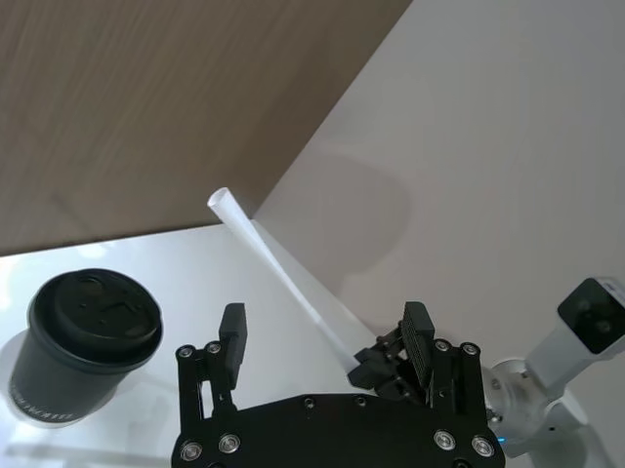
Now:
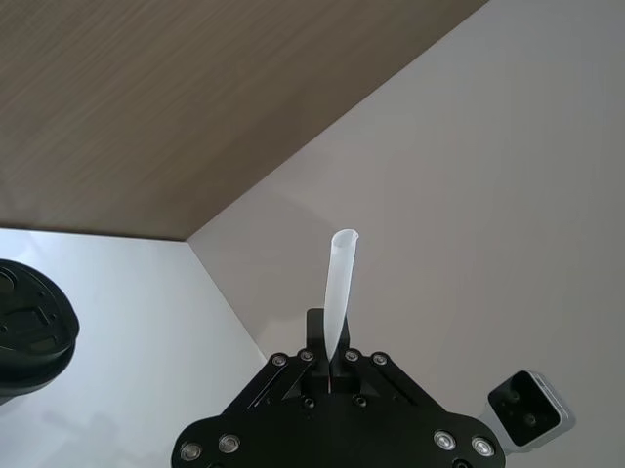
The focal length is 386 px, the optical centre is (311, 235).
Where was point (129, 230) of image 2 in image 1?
[199, 221]
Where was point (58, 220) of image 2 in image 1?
[136, 227]
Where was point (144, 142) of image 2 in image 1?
[184, 140]
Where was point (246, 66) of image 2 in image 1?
[254, 39]
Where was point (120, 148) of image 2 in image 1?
[166, 151]
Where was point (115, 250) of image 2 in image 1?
[192, 241]
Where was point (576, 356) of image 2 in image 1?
out of view
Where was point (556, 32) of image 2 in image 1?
out of view
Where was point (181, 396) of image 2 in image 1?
[275, 356]
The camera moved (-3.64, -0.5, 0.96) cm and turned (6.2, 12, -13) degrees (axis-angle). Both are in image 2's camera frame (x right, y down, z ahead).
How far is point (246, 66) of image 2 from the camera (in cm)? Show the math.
In image 1: (254, 39)
Lens distortion: small
Corrected for the turn = (254, 39) rotated by (-6.2, -12, 13) degrees = (215, 65)
Parallax in x = 215 − 246 = -31 px
Pixels from centre = 215 − 311 = -96 px
Depth = (focal length × move right − pixels from centre × move ahead) / parallax = (386 × (-3.64) − (-96) × 0.96) / (-31) = (-1405.04 − (-92.16)) / (-31) = -1312.88 / (-31) = 42.4 cm
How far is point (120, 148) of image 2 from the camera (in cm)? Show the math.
In image 1: (166, 151)
Lens distortion: small
Corrected for the turn = (166, 151) rotated by (-6.2, -12, 13) degrees = (91, 145)
Parallax in x = 91 − 120 = -29 px
Pixels from centre = 91 − 311 = -220 px
Depth = (focal length × move right − pixels from centre × move ahead) / parallax = (386 × (-3.64) − (-220) × 0.96) / (-29) = (-1405.04 − (-211.2)) / (-29) = -1193.84 / (-29) = 41.2 cm
